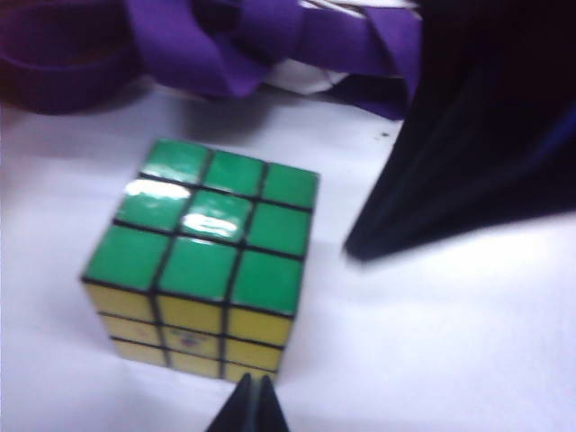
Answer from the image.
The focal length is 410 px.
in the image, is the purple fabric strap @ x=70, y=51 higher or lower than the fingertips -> higher
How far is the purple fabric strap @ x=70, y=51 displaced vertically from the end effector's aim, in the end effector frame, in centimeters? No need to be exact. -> up by 5 cm
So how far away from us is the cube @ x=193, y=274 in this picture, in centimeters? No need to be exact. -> approximately 11 cm
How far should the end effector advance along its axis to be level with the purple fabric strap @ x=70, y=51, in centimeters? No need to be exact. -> approximately 16 cm
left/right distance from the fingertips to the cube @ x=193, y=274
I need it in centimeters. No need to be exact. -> left by 2 cm
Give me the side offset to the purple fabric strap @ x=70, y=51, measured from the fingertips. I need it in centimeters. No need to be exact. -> left by 11 cm
